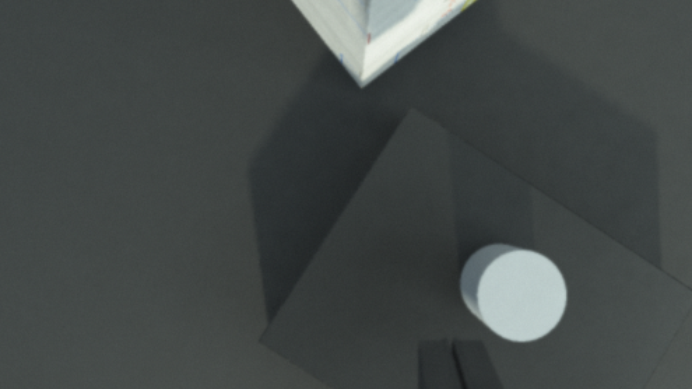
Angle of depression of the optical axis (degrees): 89
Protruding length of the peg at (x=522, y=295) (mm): 31
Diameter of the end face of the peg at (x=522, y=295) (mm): 28
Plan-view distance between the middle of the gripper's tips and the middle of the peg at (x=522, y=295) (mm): 33
